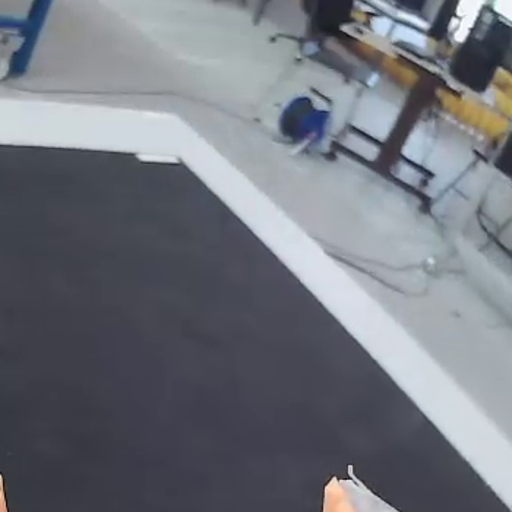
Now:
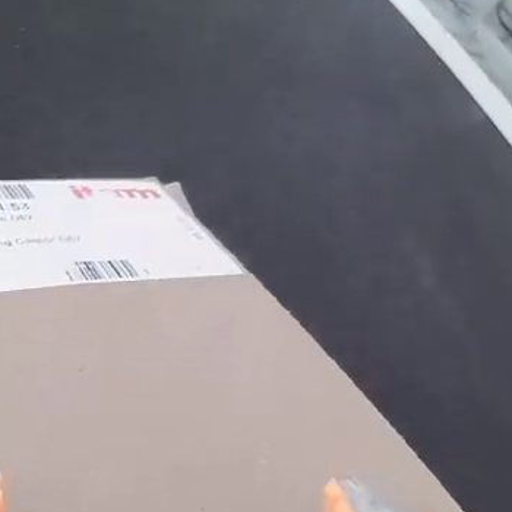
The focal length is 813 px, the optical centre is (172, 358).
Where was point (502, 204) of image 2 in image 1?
[431, 501]
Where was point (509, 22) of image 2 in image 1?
[490, 226]
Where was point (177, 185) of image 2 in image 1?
out of view
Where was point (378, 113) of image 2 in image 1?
[314, 451]
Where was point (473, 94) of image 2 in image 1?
[410, 393]
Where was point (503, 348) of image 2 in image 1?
out of view
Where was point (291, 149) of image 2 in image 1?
out of view
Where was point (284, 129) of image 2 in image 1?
[228, 495]
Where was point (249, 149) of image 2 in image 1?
out of view
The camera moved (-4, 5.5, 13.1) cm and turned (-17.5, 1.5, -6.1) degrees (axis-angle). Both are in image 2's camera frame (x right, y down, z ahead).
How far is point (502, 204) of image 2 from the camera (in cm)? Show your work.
Match in image 1: (431, 501)
Lens distortion: too large to triangulate
Depth ≈ 53.3 cm
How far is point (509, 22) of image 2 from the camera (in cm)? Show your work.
Match in image 1: (490, 226)
Lens distortion: too large to triangulate
Depth ≈ 346.0 cm
